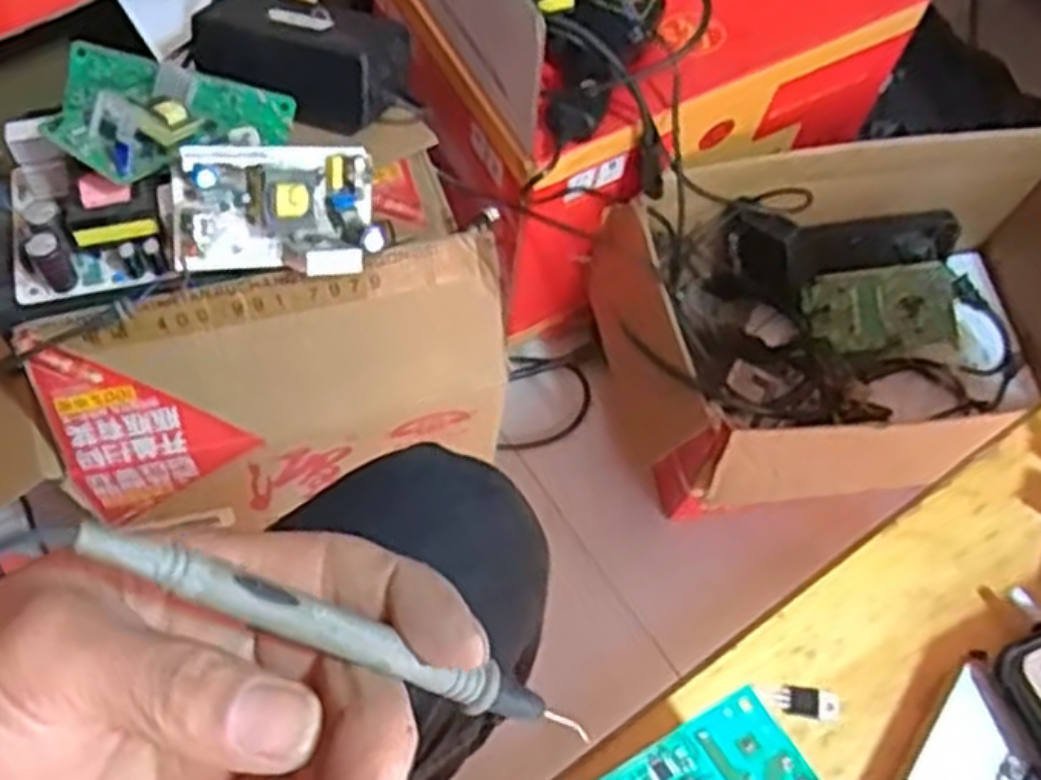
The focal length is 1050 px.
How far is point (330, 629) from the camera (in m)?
0.24
